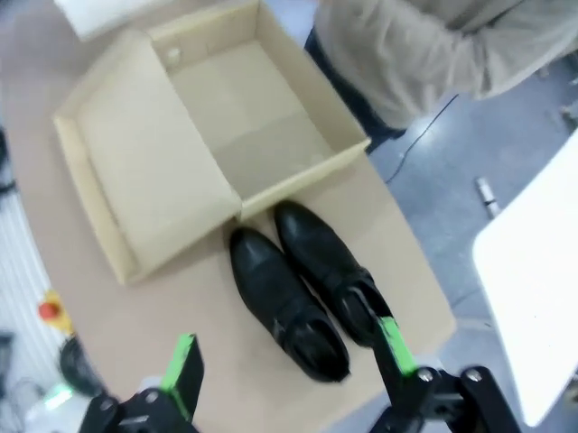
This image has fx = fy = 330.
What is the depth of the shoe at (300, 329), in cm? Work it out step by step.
Real size ≈ 26.0 cm
Edges: (232, 235), (338, 381)
Size in the image = √((338 - 232)² + (381 - 235)²) = 180 px
Depth = focal length × real size / size in the image = 330 × 26.0 / 180 = 47.7 cm
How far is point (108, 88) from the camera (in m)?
0.453
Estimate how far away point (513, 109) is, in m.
1.934
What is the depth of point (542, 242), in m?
0.647
